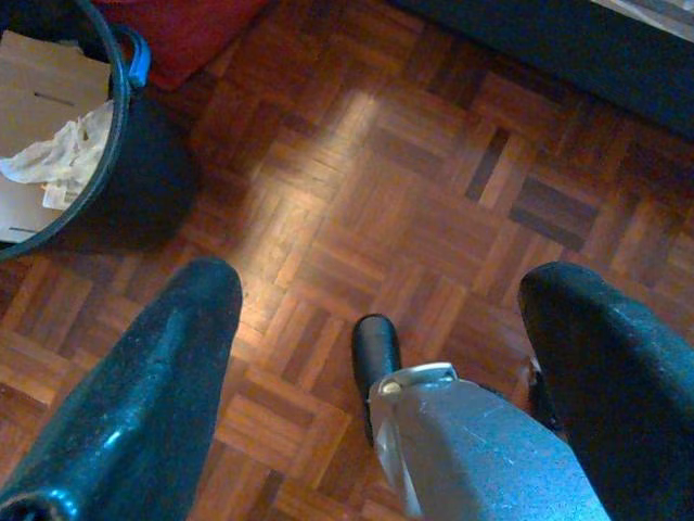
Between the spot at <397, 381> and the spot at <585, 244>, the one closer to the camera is the spot at <397, 381>.
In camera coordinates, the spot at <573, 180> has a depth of 67.7 centimetres.
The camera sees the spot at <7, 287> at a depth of 70.5 centimetres.
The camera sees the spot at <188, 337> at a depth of 6.9 centimetres.
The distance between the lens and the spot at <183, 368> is 6.6 centimetres.
